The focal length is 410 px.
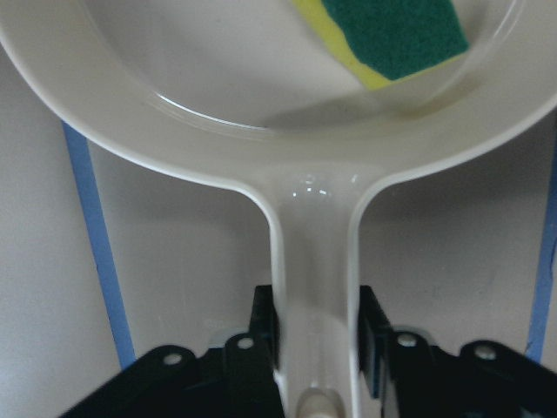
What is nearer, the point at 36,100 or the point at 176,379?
the point at 176,379

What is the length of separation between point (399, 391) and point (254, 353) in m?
0.038

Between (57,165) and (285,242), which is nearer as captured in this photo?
(285,242)

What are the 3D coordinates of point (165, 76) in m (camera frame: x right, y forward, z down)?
(-0.054, 0.184, -0.059)

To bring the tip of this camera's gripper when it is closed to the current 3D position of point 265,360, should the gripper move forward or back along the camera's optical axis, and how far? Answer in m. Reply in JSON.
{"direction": "back", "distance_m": 0.058}

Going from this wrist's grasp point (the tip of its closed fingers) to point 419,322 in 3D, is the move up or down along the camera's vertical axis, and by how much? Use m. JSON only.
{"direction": "down", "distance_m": 0.027}

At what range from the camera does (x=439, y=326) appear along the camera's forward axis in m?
0.233

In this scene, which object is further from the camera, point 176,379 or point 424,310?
point 424,310

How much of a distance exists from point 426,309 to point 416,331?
0.410 ft

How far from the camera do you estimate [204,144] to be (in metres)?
0.176

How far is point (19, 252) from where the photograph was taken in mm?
212

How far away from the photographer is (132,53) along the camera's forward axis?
0.180 m

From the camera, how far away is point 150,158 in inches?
5.40

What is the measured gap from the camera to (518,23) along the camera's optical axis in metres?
0.170

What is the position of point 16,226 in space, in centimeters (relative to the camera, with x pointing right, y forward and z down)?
(-13.8, 20.8, 1.0)

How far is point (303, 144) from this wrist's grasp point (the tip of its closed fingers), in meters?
0.074

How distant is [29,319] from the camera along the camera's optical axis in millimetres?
224

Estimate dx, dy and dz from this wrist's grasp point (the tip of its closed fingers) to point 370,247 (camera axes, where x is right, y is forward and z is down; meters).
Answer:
(0.034, 0.058, -0.017)

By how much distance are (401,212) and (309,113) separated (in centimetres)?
7.1

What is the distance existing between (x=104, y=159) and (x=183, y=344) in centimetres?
11.1

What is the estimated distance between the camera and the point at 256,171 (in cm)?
15.1

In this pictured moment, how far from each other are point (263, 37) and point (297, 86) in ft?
0.085

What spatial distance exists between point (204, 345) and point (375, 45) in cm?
17.9

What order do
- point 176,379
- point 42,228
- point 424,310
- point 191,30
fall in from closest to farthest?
point 176,379
point 191,30
point 42,228
point 424,310

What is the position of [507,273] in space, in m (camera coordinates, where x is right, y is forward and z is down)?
(0.123, 0.224, 0.036)

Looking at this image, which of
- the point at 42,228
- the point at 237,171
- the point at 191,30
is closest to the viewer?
the point at 237,171

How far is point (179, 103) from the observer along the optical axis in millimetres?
187
